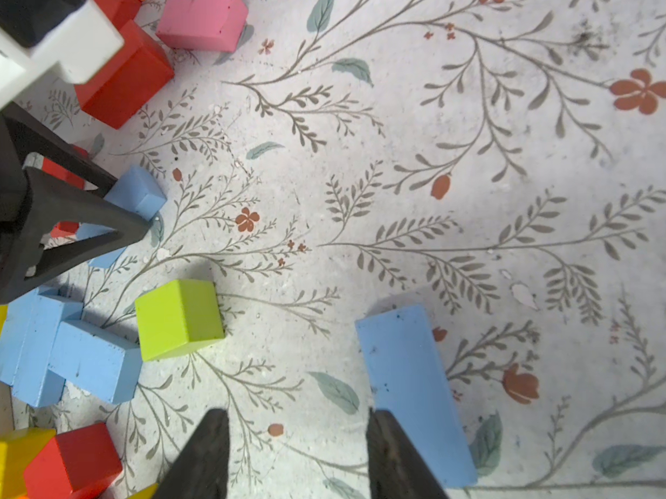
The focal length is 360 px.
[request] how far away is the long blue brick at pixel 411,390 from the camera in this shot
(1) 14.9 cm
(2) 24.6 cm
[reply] 1
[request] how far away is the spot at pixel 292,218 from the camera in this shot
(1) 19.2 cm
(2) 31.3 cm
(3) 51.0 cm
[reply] 1
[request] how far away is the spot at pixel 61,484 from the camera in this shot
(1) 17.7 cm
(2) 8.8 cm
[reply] 1
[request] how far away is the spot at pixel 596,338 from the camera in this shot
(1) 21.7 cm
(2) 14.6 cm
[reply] 2
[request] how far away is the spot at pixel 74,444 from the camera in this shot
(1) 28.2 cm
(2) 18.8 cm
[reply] 2
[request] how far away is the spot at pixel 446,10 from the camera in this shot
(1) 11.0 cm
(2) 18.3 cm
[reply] 2
